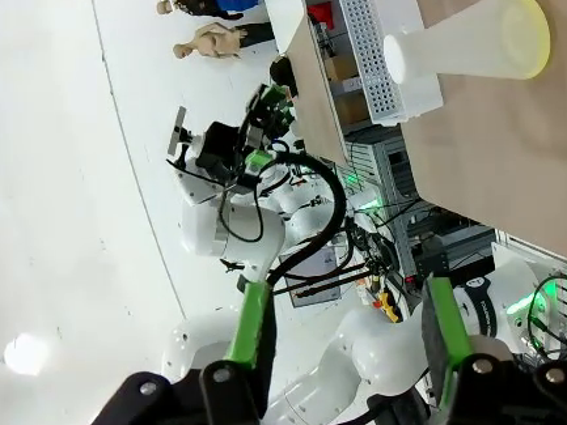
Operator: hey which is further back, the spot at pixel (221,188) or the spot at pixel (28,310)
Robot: the spot at pixel (28,310)
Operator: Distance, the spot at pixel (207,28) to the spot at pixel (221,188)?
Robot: 3.74 m
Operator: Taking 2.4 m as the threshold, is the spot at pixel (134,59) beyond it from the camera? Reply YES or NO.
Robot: YES
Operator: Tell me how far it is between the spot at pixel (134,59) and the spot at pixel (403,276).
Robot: 3.18 m
